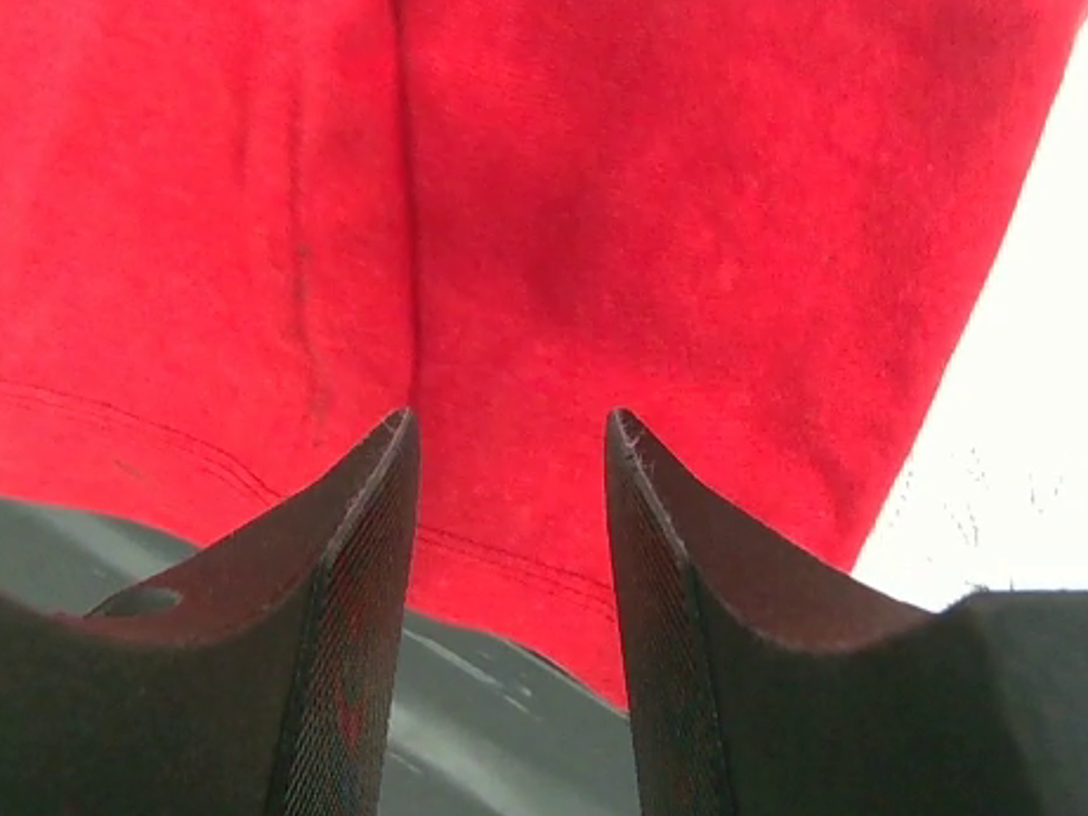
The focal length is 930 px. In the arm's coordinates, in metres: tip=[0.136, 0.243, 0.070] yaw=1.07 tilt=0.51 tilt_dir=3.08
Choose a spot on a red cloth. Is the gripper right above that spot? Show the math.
Red cloth: at (513, 88)
Where the gripper would land: (570, 304)
Error right in the picture ≈ -0.012 m
Error up in the picture ≈ 0.045 m
Picture right, in the arm's axes = (cos(yaw), sin(yaw)) = (cos(1.07), sin(1.07)) = (0.480, 0.877)
Picture up, in the arm's axes = (-sin(yaw), cos(yaw)) = (-0.877, 0.480)
Move = error right × picture right + error up × picture up = -0.012 × (0.480, 0.877) + 0.045 × (-0.877, 0.480) = (-0.045, 0.011) m
Target = tip + move = (0.136, 0.243) + (-0.045, 0.011) = (0.091, 0.254) m
Distance to move = √((-0.045)² + 0.011²) = 0.046 m
Lined up (within 0.02 m)? 0.046 ≥ 0.02, so no
